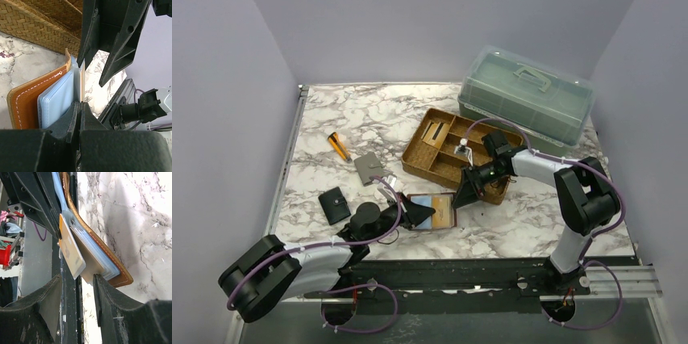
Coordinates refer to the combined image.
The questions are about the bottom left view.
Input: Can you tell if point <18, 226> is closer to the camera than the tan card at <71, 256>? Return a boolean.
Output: false
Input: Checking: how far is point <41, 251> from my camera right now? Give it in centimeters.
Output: Maybe 53.2 cm.
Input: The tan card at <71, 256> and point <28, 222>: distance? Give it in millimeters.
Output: My estimate is 717 mm.
